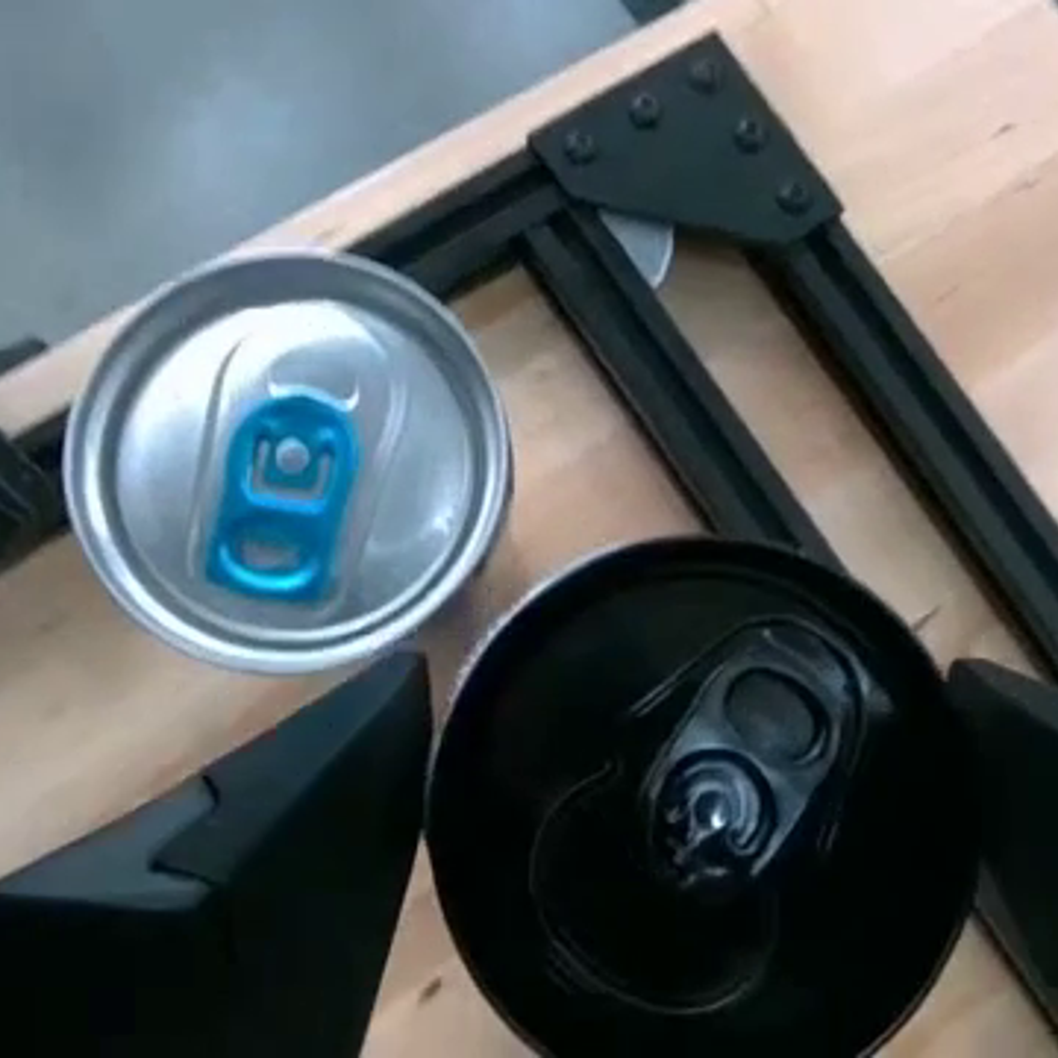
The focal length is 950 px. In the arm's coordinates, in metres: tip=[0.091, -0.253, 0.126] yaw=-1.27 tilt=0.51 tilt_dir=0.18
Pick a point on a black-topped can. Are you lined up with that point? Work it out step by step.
Black-topped can: pixel (700, 771)
Where the gripper would land: (715, 690)
Error right in the picture ≈ -0.004 m
Error up in the picture ≈ -0.007 m
Picture right, in the arm's axes = (cos(yaw), sin(yaw)) = (cos(-1.27), sin(-1.27)) = (0.296, -0.955)
Picture up, in the arm's axes = (-sin(yaw), cos(yaw)) = (0.955, 0.296)
Move = error right * picture right + error up * picture up = -0.004 * (0.296, -0.955) + (-0.007) * (0.955, 0.296) = (-0.008, 0.002) m
Target = tip + move = (0.091, -0.253) + (-0.008, 0.002) = (0.083, -0.251) m
Distance to move = sqrt((-0.008)^2 + 0.002^2) = 0.008 m
Lined up (within 0.02 m)? 0.008 < 0.02, so yes
